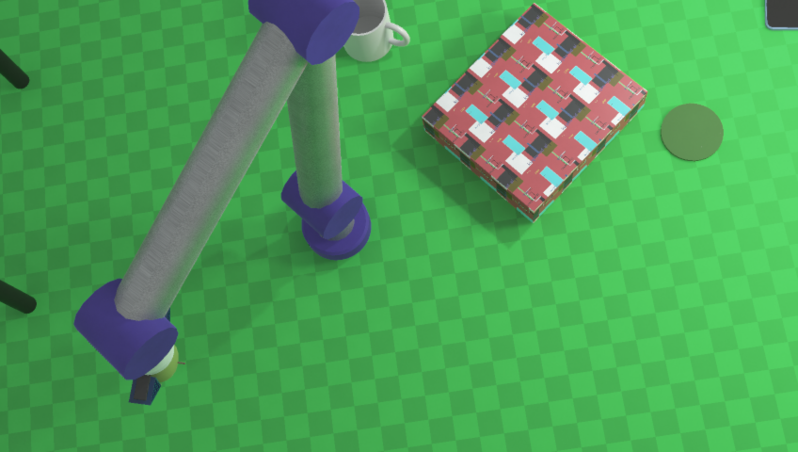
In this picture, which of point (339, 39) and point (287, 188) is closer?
point (339, 39)

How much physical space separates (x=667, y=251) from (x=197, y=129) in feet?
2.468

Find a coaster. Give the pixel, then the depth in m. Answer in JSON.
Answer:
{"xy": [692, 132], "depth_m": 1.641}

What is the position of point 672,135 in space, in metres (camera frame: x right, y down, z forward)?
(0.412, -0.137, 1.643)

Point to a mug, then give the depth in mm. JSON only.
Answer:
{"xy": [375, 39], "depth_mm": 1672}

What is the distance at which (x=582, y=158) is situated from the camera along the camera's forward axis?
5.216ft

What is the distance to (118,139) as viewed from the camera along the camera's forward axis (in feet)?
5.717

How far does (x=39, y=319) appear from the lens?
166.9 cm

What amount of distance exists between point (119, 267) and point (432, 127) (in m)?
0.527

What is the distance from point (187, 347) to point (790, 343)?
0.874 meters

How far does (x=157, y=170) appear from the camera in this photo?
5.642 feet

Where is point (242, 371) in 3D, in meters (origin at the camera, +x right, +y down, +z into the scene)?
(-0.232, 0.215, 1.612)

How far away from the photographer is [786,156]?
1.619 metres

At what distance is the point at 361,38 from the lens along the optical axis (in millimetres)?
1656

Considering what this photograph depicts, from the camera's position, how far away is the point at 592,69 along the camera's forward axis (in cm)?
162.9

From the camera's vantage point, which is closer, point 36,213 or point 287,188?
point 287,188

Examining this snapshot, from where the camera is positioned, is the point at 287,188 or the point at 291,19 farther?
the point at 287,188

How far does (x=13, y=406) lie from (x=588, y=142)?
3.089ft

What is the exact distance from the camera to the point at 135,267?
1.182 metres
